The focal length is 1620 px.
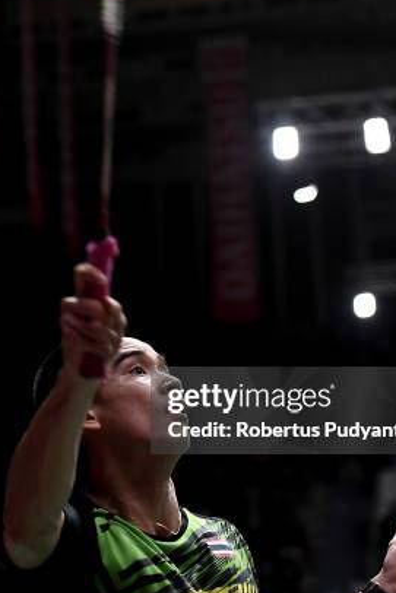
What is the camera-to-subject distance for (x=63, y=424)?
90.2 inches

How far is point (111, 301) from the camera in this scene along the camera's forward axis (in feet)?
6.82

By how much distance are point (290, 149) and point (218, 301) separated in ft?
8.83

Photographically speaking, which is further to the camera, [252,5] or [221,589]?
[252,5]

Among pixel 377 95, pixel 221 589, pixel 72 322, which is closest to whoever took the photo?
pixel 72 322

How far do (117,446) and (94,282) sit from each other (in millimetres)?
954

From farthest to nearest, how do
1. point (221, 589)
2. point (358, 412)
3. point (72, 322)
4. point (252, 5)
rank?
point (252, 5) → point (358, 412) → point (221, 589) → point (72, 322)

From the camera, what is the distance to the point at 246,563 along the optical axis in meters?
3.07

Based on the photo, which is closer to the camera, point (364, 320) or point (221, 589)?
point (221, 589)

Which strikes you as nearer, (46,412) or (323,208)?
(46,412)

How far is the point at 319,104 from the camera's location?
14375 mm

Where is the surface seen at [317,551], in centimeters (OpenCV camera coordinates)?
(131, 278, 1767)

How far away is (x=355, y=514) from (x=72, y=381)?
16683 millimetres

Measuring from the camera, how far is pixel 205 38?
56.4ft

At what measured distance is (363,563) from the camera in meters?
17.7

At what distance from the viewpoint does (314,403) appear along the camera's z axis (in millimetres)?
3544

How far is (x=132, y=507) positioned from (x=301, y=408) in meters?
0.65

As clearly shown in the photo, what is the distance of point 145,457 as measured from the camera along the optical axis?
9.77ft

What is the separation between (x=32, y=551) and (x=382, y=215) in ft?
60.0

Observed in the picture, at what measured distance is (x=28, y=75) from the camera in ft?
44.3

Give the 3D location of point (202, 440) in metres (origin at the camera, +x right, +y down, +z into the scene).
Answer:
(0.01, 0.31, 3.49)

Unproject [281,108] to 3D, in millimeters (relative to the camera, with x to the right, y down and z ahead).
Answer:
(741, -1670, 14334)

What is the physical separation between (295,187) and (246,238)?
467cm
